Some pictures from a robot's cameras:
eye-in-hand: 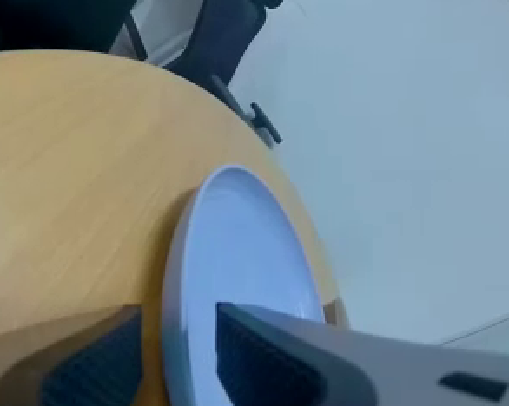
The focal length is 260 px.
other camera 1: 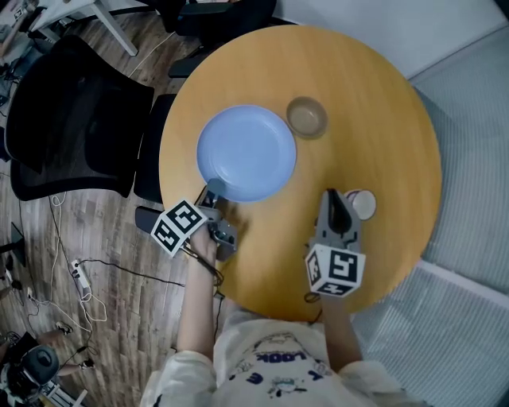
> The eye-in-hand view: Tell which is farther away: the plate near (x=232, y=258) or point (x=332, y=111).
point (x=332, y=111)
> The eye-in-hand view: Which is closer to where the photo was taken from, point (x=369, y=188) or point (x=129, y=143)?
point (x=129, y=143)
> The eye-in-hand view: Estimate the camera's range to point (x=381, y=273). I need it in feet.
4
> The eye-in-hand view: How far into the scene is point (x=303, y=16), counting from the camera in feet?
4
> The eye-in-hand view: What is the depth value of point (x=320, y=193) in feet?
4
